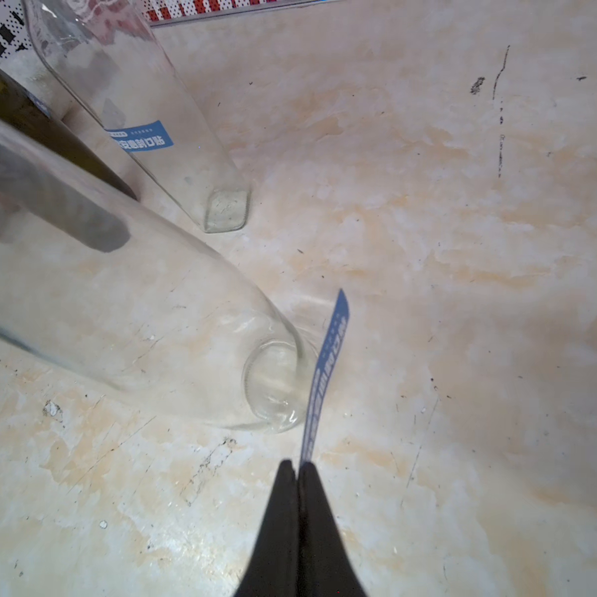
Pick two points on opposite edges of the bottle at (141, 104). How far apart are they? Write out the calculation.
True span ≈ 6.4 cm
Opposite edges: (108, 134), (177, 74)
Span in the image = sqrt((177 - 108)^2 + (134 - 74)^2) = 91 px
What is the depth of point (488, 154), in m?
0.288
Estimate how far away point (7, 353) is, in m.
0.395
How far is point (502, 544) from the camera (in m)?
0.196
